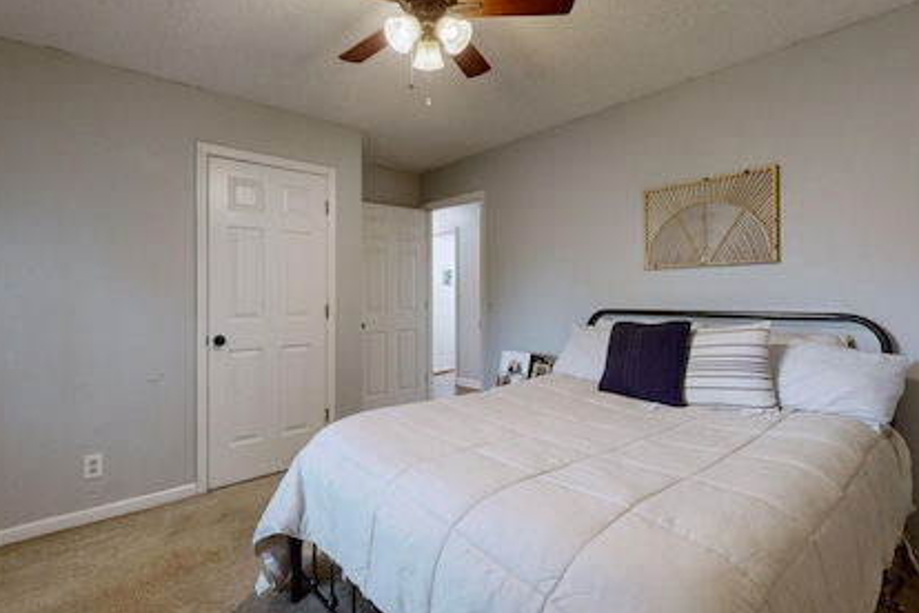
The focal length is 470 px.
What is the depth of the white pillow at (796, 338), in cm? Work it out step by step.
Edges: (768, 346), (855, 346)
Real span ≈ 39.6 cm
Apparent span = 855 − 768 = 87 px
Distance = focal length × real span / apparent span = 470 × 39.6 / 87 = 213.9 cm
